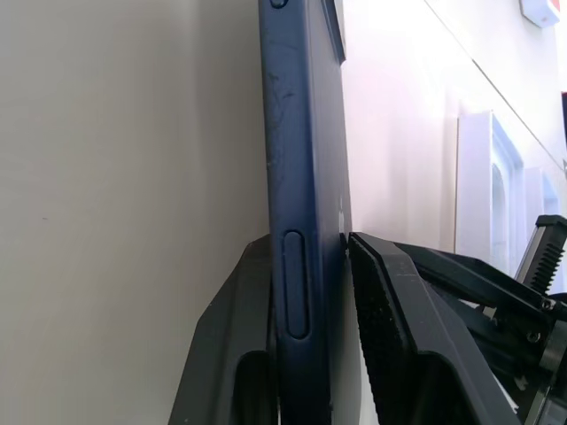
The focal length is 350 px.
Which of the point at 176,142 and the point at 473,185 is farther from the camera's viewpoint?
the point at 473,185

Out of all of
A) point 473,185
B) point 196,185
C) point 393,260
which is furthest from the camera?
point 473,185

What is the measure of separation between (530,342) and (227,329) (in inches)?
5.60

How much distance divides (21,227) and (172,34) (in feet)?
0.229

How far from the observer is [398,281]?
0.070 meters

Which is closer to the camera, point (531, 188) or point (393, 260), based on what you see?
point (393, 260)

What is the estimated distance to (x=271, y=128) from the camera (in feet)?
0.205

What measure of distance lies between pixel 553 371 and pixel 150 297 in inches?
6.17

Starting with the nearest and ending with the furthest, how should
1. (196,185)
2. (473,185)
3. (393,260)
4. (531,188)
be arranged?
(393,260) → (196,185) → (473,185) → (531,188)

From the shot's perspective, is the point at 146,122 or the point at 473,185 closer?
the point at 146,122

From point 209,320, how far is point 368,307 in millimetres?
34

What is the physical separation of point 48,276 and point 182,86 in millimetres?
65

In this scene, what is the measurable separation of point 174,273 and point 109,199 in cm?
2.6

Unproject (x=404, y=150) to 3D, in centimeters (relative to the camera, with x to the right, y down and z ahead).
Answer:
(7.0, -3.7, 20.4)

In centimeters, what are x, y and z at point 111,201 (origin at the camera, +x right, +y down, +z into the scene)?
(-4.4, -0.3, 9.0)

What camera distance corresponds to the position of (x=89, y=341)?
3.28 inches

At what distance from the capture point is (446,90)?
0.835ft

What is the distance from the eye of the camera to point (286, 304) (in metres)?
0.060

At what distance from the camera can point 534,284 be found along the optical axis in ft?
0.562

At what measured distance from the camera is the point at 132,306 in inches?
3.52

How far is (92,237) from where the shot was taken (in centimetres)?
8.6

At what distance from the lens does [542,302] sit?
144 mm

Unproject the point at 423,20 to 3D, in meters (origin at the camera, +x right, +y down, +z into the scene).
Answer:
(0.095, -0.131, 0.234)
